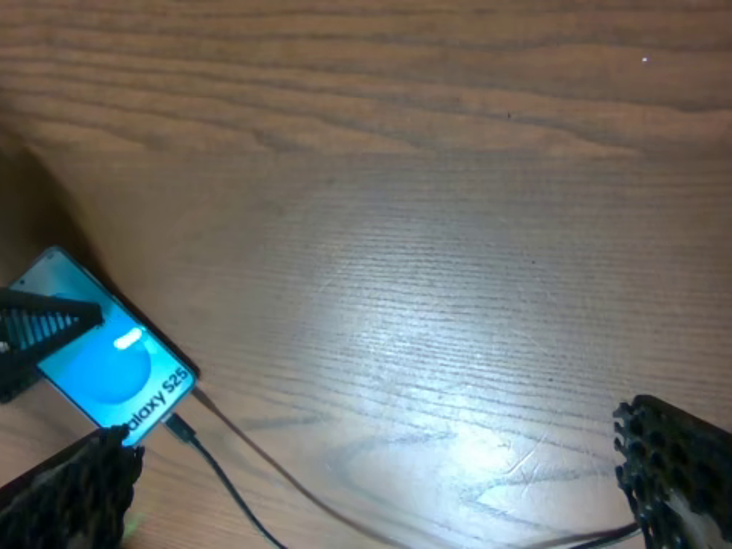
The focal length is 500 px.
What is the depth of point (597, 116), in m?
0.242
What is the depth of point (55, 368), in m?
0.348
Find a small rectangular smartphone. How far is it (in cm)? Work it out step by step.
Pixel: (119, 372)
Endpoints: (57, 386), (131, 305)
Span in pixels = sqrt((131 - 57)^2 + (386 - 305)^2) = 110 px
Physical span ≈ 7.5 cm
Depth = focal length * physical span / span in pixels = 500 * 7.5 / 110 = 34.1 cm
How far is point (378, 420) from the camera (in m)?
0.332
